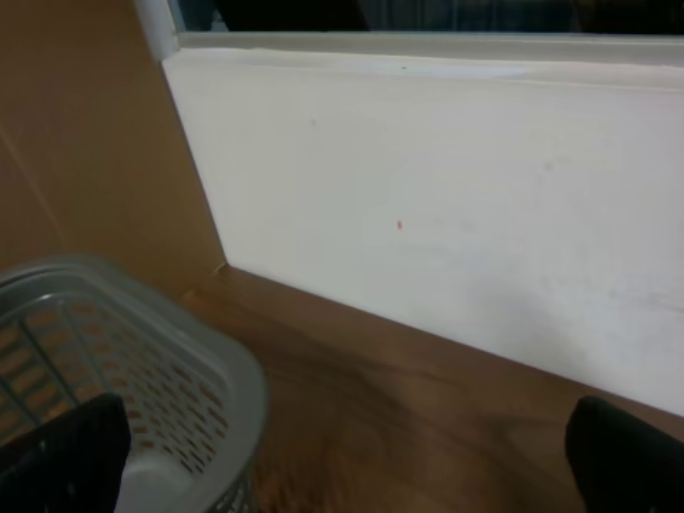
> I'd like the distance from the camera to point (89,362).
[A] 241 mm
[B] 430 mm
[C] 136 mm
B
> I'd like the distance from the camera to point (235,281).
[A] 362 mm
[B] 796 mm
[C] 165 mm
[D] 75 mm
B
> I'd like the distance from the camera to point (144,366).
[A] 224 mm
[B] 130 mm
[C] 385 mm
C
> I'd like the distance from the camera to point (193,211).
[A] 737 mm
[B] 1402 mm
A
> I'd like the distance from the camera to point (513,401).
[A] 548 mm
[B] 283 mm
A
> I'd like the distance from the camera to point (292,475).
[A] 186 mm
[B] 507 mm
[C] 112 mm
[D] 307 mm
B
